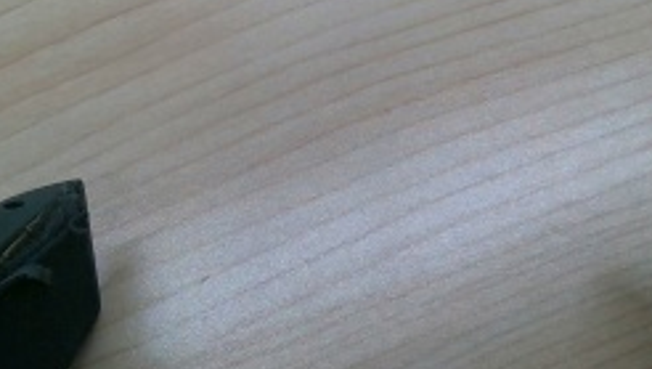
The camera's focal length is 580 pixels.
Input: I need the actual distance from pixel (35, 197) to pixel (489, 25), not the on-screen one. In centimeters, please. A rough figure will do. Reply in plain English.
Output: Roughly 9 cm.
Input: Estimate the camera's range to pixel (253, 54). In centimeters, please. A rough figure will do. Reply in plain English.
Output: The camera is 12 cm from pixel (253, 54).
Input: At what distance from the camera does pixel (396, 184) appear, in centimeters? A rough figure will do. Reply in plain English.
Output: I'd estimate 10 cm.
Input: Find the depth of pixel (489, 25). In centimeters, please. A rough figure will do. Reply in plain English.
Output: Looks like 12 cm.
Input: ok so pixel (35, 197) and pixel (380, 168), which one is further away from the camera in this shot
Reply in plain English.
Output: Pixel (380, 168), I'd say.
